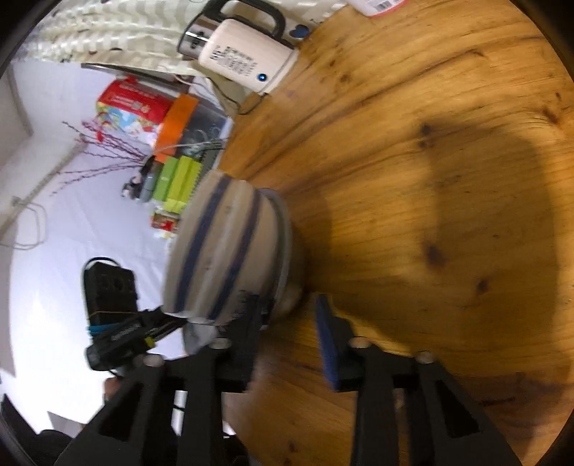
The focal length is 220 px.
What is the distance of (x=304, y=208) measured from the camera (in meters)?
0.19

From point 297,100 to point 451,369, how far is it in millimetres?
329

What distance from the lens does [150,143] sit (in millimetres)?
648

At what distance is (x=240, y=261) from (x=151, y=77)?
91.0cm

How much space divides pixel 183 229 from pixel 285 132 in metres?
0.22

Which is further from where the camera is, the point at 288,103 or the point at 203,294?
the point at 288,103

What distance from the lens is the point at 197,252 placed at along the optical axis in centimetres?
10.6

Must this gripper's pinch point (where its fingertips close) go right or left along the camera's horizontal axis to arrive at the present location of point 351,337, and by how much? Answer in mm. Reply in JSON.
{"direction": "right", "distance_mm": 26}

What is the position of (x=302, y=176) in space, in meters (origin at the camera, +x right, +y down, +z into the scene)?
(0.015, -0.064, 0.203)

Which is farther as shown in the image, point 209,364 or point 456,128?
point 456,128

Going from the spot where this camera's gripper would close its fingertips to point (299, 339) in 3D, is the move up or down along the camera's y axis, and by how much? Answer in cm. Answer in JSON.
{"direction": "down", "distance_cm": 3.4}

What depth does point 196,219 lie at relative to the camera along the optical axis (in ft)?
0.35

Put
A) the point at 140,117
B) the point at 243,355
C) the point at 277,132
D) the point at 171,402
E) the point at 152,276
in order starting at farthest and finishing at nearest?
the point at 152,276 > the point at 140,117 > the point at 277,132 > the point at 243,355 > the point at 171,402

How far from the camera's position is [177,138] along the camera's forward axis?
618 millimetres

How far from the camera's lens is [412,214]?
0.346 feet

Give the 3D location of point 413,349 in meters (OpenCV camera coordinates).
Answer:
(0.061, 0.052, 0.085)

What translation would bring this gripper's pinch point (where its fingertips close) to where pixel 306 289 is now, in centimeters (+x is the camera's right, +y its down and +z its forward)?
(1.4, -0.2, 3.0)

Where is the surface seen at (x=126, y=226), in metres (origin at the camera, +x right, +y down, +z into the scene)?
(-0.907, -0.096, 1.006)

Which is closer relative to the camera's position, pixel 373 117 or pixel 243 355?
pixel 243 355

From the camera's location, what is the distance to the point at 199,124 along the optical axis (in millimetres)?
667

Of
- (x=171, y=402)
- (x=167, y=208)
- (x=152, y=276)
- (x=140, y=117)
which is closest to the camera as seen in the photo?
(x=171, y=402)

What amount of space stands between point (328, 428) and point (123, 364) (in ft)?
0.65

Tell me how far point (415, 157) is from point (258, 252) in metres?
0.11

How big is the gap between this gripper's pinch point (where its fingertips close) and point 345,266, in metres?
0.04

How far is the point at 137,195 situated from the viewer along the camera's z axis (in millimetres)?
634

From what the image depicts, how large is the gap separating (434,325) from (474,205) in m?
0.06

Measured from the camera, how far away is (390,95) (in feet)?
0.43
